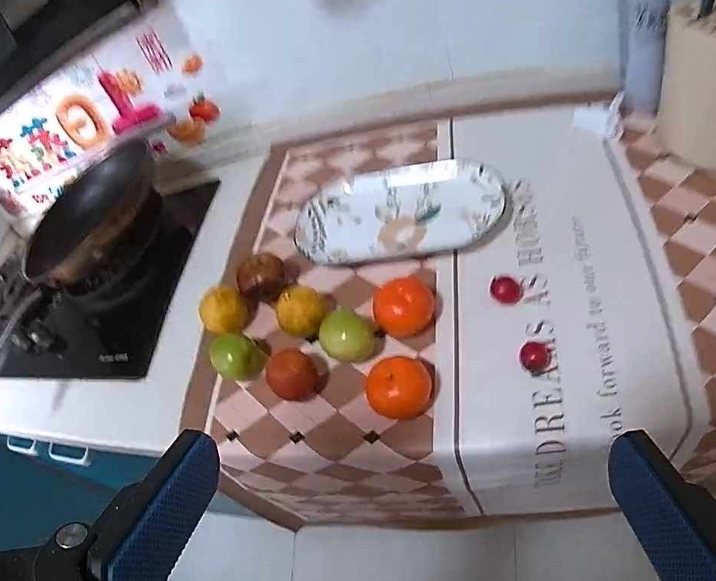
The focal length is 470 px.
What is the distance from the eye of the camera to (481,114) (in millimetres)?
721

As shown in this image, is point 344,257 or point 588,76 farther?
point 588,76

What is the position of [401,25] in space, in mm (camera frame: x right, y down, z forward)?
(58, -420, 658)

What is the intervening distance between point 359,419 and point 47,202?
108.1 cm

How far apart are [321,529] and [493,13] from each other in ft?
4.185

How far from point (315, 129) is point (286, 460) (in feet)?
1.911

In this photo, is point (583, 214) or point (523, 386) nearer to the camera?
point (523, 386)

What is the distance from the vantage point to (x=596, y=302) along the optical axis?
460mm

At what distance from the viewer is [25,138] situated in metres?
0.867

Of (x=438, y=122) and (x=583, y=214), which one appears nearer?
(x=583, y=214)

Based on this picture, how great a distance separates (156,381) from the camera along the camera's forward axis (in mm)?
604

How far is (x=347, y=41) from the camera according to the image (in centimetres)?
69.0

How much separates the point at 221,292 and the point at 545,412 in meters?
0.405

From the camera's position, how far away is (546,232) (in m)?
0.537

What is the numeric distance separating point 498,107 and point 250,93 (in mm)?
437

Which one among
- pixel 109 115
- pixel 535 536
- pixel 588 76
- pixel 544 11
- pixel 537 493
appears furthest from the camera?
pixel 535 536

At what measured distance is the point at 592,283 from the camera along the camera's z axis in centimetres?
47.5

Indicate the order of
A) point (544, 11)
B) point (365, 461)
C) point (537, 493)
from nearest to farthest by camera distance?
point (365, 461) < point (537, 493) < point (544, 11)

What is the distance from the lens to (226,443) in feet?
1.680

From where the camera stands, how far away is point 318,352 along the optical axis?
54.6cm

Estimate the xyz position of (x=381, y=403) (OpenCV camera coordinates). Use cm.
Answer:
(2.2, 11.1, 45.1)

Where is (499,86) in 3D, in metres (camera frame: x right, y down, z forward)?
(0.230, -0.346, 0.712)

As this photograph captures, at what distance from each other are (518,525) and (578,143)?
911 millimetres
